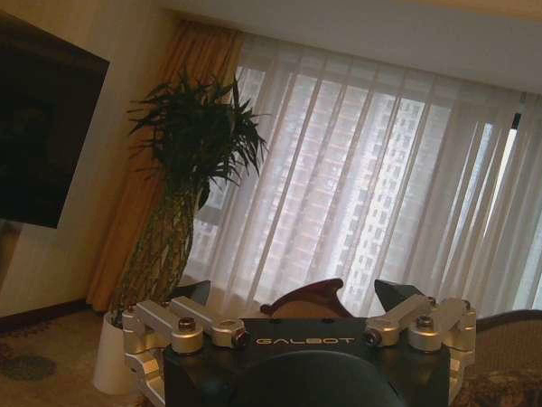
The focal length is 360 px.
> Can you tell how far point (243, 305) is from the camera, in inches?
100 in.
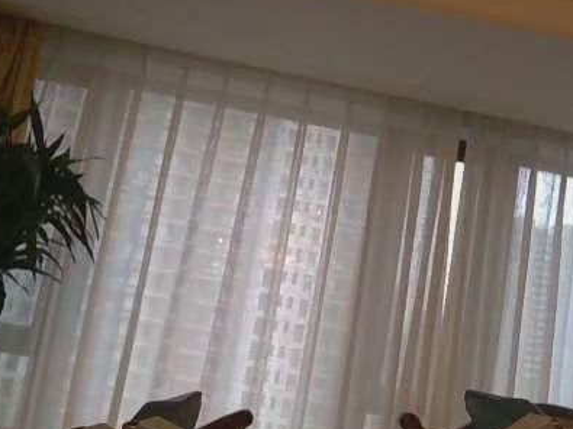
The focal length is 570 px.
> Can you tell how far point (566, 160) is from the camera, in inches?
110 in.
